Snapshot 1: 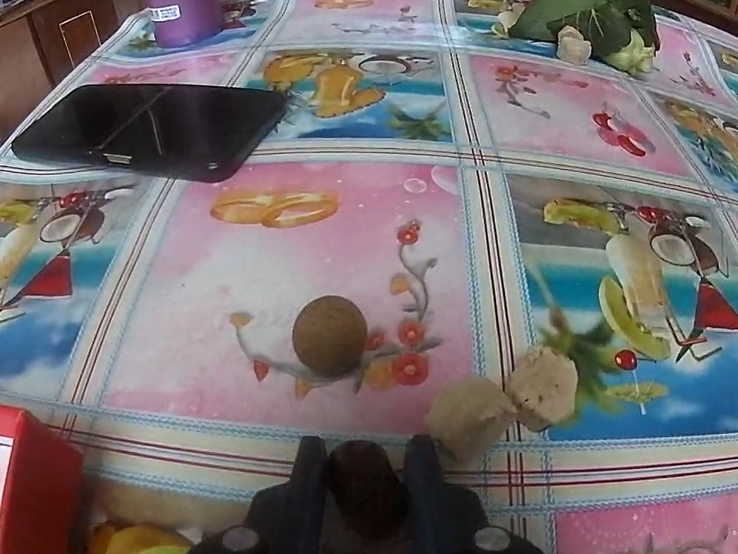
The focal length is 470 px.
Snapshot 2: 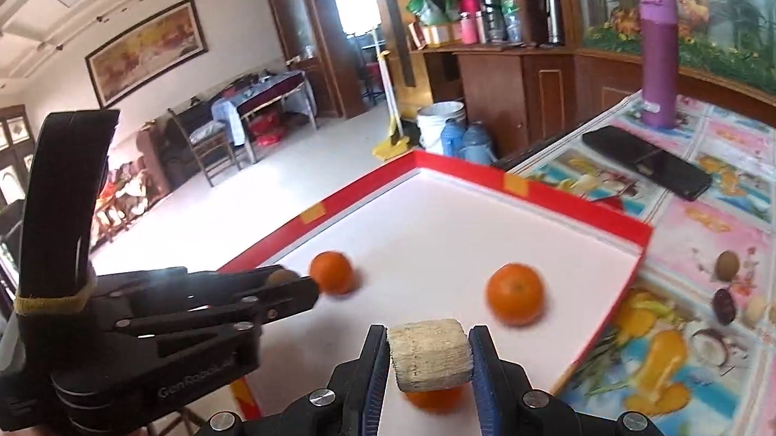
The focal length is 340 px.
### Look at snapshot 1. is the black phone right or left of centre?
left

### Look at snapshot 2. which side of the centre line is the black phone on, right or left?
right

